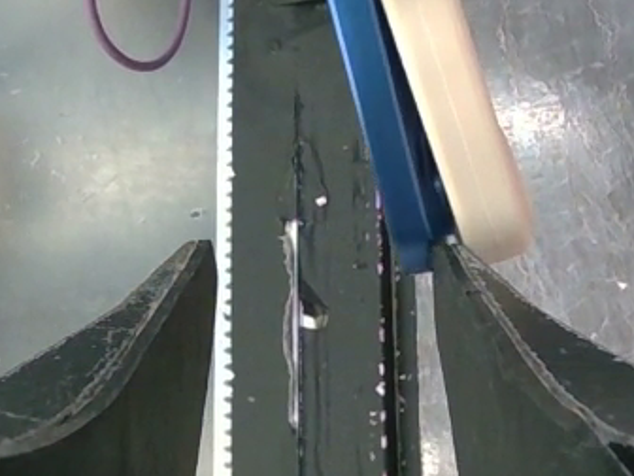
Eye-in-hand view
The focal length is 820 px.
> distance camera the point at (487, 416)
0.099 m
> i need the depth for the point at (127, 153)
0.636 m
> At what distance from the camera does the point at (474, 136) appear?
0.135 m
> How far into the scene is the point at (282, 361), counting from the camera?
0.553 m
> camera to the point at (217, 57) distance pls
0.601 m
